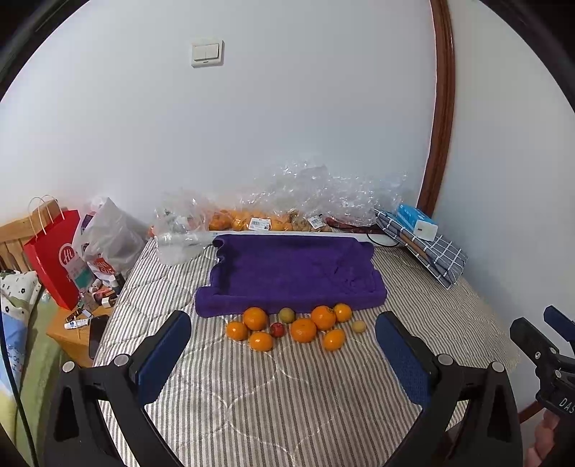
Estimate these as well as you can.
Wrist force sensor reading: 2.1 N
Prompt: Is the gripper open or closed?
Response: The gripper is open, with its black jaws held apart.

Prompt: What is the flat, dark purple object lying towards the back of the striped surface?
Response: It is a dark purple rectangular tray or mat with a raised-looking rim.

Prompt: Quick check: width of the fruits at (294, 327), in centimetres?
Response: Approximately 4.3 centimeters

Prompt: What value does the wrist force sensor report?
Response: The wrist force sensor reports 2.1 N.

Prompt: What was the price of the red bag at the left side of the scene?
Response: The photo cannot show its price.

